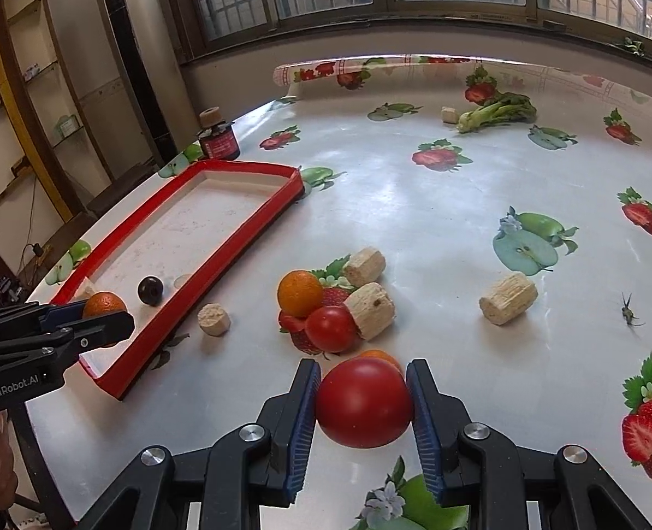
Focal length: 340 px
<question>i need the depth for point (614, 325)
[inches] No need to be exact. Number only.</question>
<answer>7</answer>
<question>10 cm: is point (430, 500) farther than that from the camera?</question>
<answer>Yes.</answer>
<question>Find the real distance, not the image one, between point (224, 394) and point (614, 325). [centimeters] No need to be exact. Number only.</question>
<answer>30</answer>
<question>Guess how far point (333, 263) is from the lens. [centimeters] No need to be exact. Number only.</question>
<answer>29</answer>
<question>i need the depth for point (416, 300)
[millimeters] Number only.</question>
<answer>243</answer>
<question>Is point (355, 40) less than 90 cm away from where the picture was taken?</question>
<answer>No.</answer>
